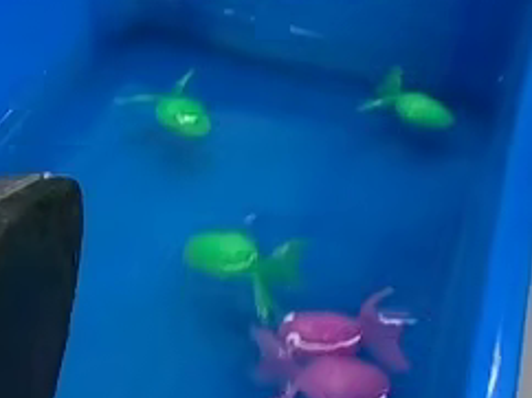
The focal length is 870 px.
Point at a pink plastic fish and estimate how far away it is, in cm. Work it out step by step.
Position in the image: (313, 333)
Edges: (297, 312), (400, 331)
Span in the image = sqrt((400 - 297)^2 + (331 - 312)^2) = 105 px
Actual span ≈ 3.1 cm
Depth = focal length * actual span / span in the image = 870 * 3.1 / 105 = 25.7 cm
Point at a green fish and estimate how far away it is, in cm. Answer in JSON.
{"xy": [420, 108], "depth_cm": 33.4}
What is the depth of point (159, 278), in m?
0.26
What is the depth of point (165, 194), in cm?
29.8
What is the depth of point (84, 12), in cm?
33.8
